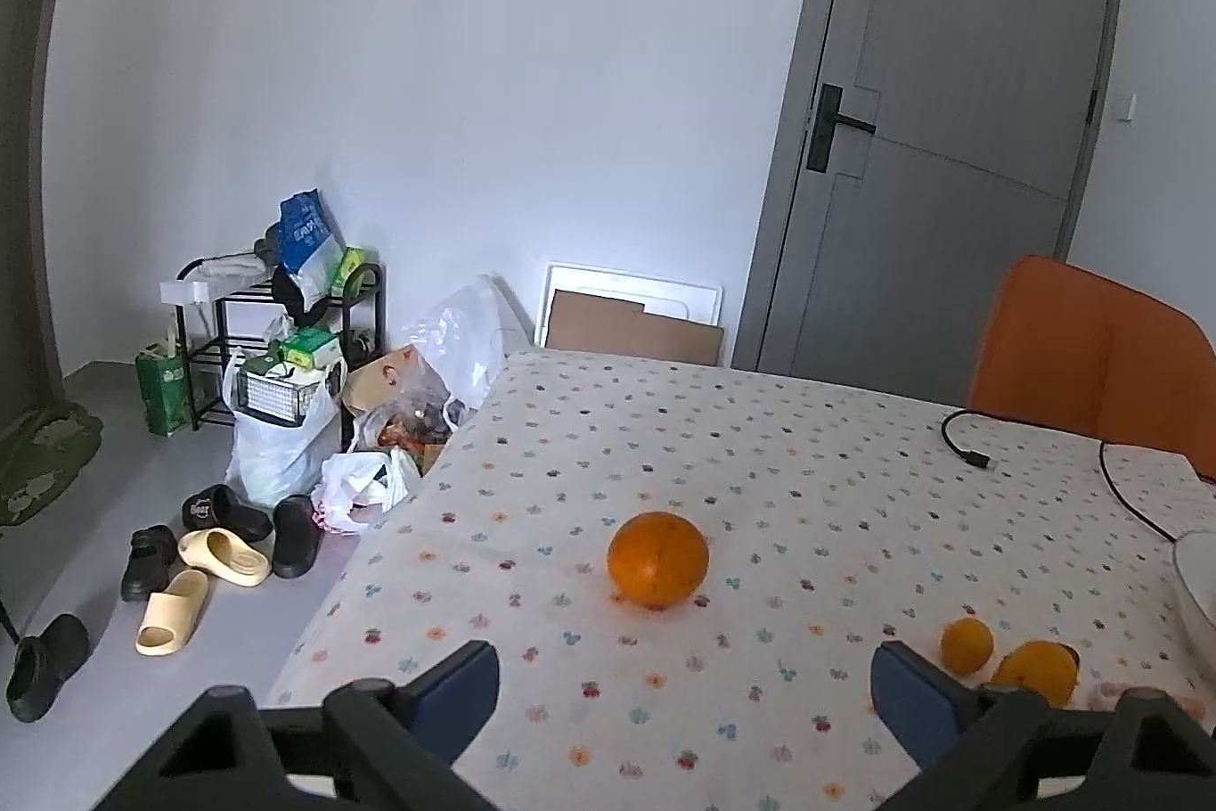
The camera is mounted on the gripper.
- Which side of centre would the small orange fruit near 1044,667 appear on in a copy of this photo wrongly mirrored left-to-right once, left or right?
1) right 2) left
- 2
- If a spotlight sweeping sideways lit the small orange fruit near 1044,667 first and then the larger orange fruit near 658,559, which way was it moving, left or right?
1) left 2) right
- 1
